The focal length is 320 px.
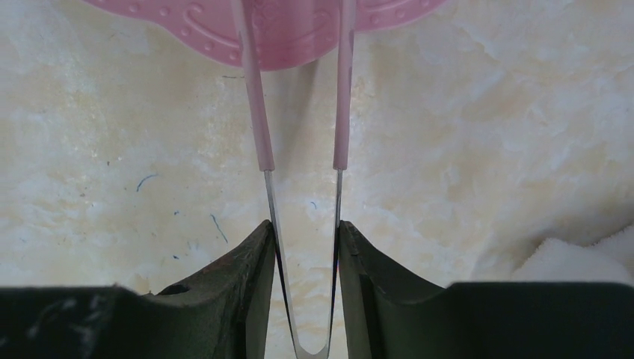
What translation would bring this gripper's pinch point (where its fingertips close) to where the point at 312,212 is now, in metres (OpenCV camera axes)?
(0.001, 0.001, 0.073)

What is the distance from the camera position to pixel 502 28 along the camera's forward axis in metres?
0.187

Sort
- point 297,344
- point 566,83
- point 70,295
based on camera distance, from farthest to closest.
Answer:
point 297,344, point 566,83, point 70,295

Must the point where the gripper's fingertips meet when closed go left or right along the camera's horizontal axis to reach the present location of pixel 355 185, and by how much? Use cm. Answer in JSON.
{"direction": "right", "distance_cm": 3.0}

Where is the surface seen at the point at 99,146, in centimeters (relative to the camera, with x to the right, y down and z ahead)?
(-12.9, -2.1, 19.0)

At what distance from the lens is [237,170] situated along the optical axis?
0.671ft

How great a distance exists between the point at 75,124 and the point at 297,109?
12.8 centimetres

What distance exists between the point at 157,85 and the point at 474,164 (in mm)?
205

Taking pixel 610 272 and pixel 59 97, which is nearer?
pixel 59 97

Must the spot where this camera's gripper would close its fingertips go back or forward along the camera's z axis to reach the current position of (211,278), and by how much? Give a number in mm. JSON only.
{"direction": "back", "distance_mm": 67}

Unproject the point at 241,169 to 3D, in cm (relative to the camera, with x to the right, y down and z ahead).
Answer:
(-4.8, -0.8, 20.4)

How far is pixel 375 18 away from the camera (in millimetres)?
164

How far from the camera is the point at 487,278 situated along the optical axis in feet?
0.864

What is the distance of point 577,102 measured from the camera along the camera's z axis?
0.209 meters

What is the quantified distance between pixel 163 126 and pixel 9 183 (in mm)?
101

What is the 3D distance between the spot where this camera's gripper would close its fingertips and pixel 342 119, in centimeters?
7.7

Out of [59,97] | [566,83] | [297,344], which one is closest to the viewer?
[59,97]

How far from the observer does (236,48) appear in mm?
160

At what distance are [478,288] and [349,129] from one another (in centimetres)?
17.3

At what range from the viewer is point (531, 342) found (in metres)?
0.030

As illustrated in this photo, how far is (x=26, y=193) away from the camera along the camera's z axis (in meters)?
0.196

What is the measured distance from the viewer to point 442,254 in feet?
0.814

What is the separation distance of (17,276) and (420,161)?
28.4cm

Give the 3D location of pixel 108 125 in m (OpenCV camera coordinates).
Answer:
(-0.121, -0.033, 0.185)

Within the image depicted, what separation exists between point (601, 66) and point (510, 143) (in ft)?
0.228

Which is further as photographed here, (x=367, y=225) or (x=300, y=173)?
(x=367, y=225)

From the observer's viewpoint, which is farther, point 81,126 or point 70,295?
point 81,126
